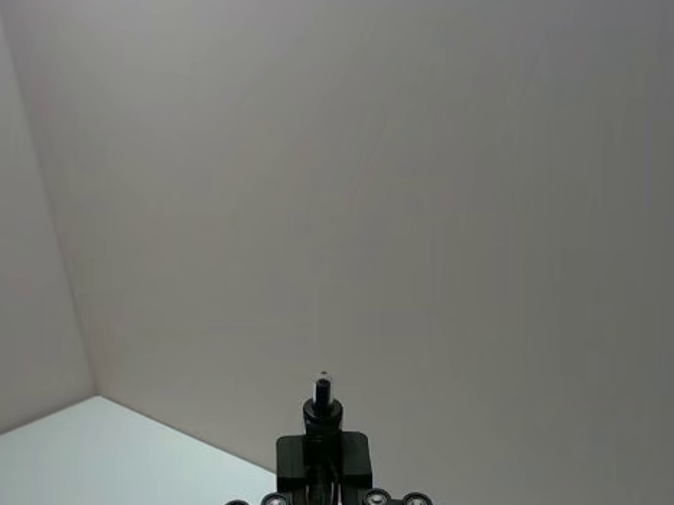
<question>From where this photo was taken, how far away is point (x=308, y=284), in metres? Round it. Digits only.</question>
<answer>0.51</answer>
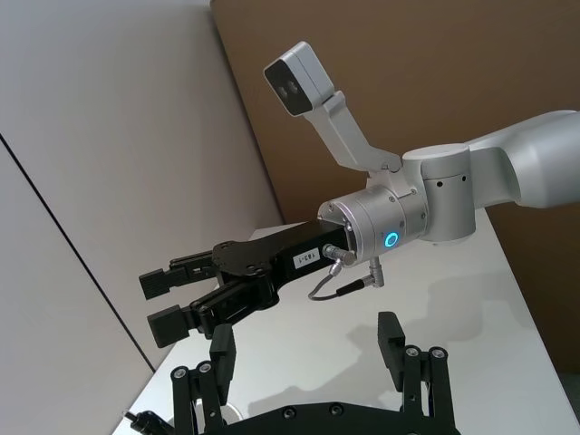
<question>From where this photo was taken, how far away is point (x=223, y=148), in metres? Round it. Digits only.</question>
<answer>0.84</answer>
